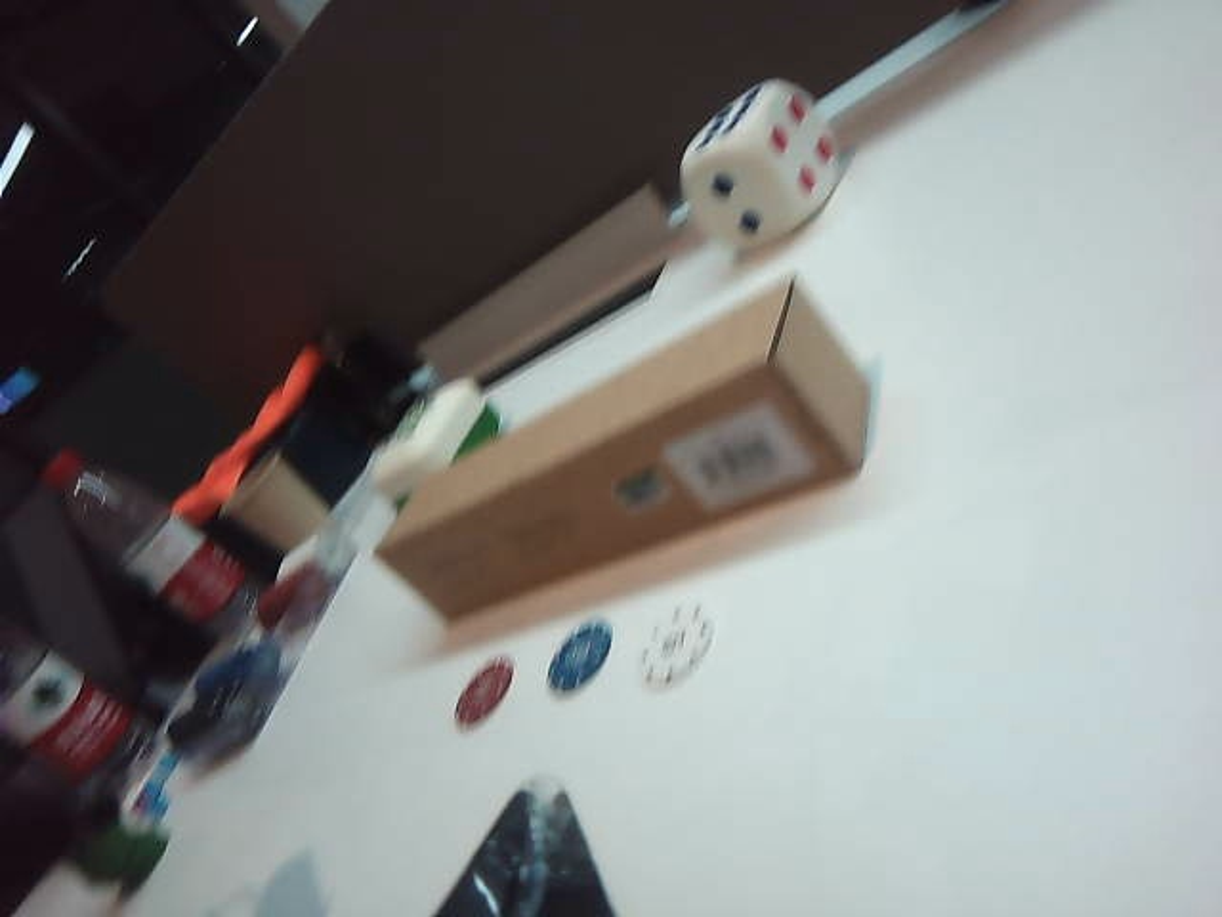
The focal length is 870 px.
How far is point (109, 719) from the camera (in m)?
0.730
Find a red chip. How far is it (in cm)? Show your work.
Location: (485, 688)
Opposite edges: (456, 720), (511, 664)
Apparent span = √((511 − 456)² + (720 − 664)²) = 78 px
Actual span ≈ 4.0 cm
Distance from the camera = focal length × actual span / apparent span = 870 × 4.0 / 78 = 44.6 cm
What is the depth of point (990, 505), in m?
0.307
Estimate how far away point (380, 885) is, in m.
0.394
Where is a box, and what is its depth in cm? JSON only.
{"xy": [745, 415], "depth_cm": 36.8}
